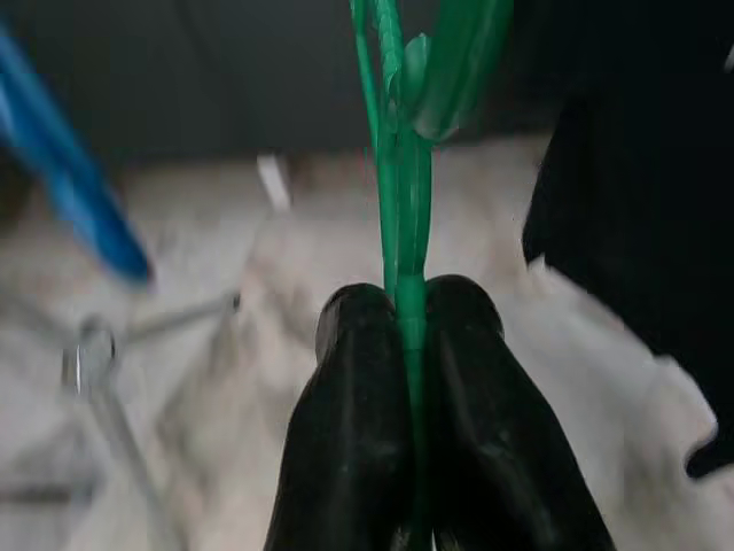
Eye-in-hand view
Point (377, 303) sits 79 millimetres from the camera.
Point (250, 364) sits 832 millimetres from the camera.
Point (241, 294) sits 900 millimetres from the camera.
Point (250, 363) sits 833 millimetres from the camera.
Point (483, 347) sits 68 millimetres from the camera.
Point (87, 478) sits 770 millimetres from the camera.
